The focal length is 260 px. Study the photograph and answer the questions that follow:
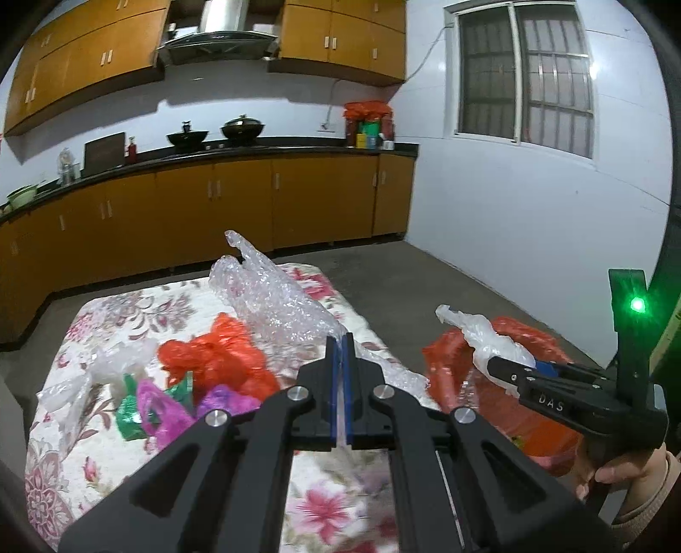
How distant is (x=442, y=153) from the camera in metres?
1.687

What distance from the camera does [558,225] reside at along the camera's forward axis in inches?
40.68

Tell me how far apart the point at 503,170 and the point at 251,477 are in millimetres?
1761

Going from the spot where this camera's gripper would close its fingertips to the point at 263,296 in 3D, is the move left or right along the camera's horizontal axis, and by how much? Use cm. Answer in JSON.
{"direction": "left", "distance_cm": 4.7}

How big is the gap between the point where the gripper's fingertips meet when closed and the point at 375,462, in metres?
0.159

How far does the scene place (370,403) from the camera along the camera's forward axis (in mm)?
78

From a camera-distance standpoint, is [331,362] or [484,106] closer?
[331,362]

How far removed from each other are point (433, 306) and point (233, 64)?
2314mm

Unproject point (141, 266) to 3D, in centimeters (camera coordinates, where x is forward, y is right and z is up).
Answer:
(134.6, -128.4, 7.7)

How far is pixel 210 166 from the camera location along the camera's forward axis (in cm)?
133.5

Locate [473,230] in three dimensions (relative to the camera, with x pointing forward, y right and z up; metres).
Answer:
(1.604, 0.919, 0.322)

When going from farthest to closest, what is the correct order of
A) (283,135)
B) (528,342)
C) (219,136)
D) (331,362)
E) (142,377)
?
(283,135)
(219,136)
(528,342)
(142,377)
(331,362)

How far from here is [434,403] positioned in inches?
10.77

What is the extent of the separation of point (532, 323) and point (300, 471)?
153.7cm

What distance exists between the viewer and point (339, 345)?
4.73 inches

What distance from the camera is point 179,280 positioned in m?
1.465

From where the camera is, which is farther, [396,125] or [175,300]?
[396,125]

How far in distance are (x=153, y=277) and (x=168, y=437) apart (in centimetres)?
169.7

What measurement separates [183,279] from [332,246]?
3.709ft

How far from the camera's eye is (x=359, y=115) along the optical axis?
1.949 meters

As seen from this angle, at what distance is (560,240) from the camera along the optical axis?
103.3cm

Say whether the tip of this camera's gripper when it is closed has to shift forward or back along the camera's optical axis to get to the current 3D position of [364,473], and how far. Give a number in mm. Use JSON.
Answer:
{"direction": "forward", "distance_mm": 59}

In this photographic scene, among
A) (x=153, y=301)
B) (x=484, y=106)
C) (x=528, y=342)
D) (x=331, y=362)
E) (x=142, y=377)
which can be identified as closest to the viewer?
(x=331, y=362)

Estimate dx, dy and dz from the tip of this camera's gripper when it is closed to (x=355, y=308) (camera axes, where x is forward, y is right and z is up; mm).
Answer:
(1202, 85, -120)

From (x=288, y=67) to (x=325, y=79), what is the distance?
0.403m

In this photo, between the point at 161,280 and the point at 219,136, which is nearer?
the point at 161,280

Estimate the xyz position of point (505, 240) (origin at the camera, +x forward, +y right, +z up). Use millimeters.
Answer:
(1388, 1036, 231)
